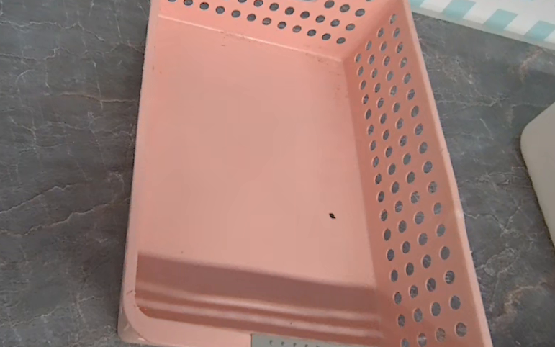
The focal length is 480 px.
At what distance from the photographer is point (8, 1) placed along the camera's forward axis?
1.183 ft

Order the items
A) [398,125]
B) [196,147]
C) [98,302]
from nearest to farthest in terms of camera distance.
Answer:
[98,302] < [196,147] < [398,125]

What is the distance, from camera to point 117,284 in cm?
30.4

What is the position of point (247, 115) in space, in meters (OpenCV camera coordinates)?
(-0.028, -0.046, 0.412)

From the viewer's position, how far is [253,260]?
0.354m

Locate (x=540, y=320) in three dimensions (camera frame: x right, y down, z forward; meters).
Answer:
(0.204, 0.111, 0.451)

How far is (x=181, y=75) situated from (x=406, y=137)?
182 millimetres

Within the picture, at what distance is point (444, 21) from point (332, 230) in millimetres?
314

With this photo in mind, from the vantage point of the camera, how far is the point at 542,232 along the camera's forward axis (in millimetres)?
500

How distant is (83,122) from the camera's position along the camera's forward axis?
34.3cm

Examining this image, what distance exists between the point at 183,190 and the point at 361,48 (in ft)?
0.709

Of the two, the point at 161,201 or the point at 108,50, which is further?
the point at 108,50

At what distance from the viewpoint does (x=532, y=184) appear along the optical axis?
525mm

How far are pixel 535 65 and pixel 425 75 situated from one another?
0.967 feet

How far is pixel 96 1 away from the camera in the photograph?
40.0cm

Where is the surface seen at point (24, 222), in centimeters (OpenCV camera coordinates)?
(-16.7, 3.0, 29.2)

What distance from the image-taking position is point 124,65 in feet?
1.258

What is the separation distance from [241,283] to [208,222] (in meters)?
0.047

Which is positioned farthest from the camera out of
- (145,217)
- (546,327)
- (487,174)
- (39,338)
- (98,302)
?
(487,174)

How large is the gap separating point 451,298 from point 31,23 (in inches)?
14.08

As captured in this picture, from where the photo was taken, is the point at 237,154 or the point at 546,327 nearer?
the point at 237,154

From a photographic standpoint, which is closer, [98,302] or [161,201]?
[98,302]

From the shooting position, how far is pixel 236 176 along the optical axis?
0.379 m
